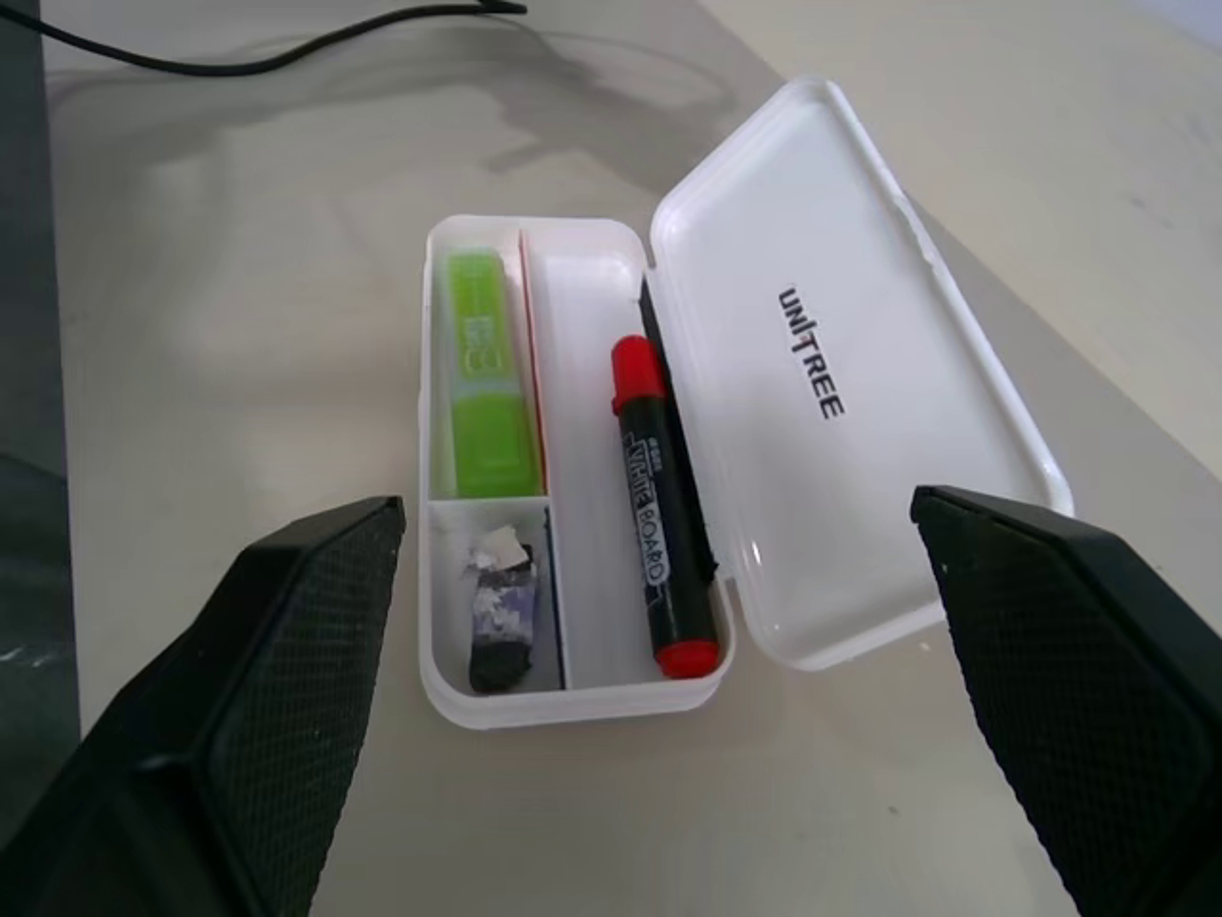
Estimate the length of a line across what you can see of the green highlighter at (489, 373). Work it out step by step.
Real span ≈ 2.3 cm
Opposite edges: (449, 377), (515, 371)
Apparent span = sqrt((515 - 449)^2 + (377 - 371)^2) = 66 px
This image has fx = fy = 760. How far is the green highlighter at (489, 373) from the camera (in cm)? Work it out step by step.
Depth = focal length * real span / apparent span = 760 * 2.3 / 66 = 26.5 cm
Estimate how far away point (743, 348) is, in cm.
25.6
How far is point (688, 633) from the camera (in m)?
0.205
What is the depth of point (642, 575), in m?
0.223
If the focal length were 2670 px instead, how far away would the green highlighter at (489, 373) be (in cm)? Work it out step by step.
Depth = focal length * real span / apparent span = 2670 * 2.3 / 66 = 93.0 cm
